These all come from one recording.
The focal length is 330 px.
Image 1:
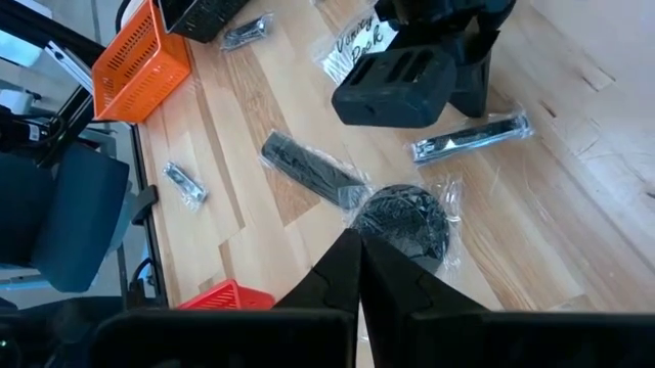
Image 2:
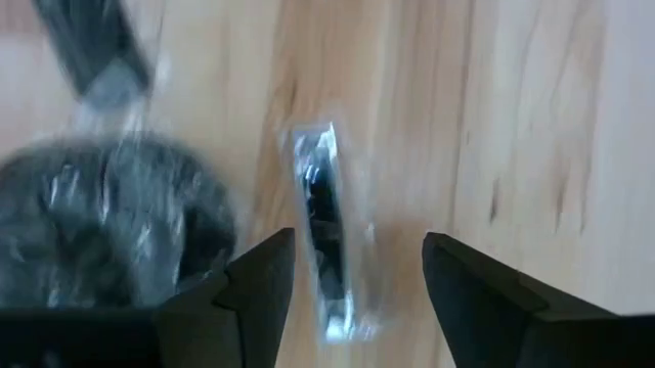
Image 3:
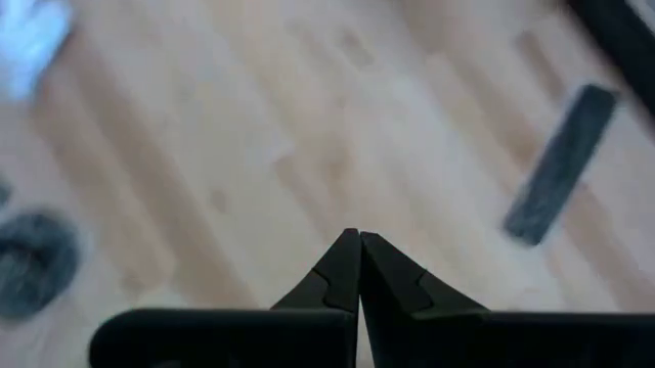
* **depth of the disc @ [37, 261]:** 10.5 inches
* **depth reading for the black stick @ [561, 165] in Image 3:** 9.5 inches
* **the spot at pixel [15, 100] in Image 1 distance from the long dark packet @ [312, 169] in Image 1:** 48.8 inches
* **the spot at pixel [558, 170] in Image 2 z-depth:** 5.2 inches
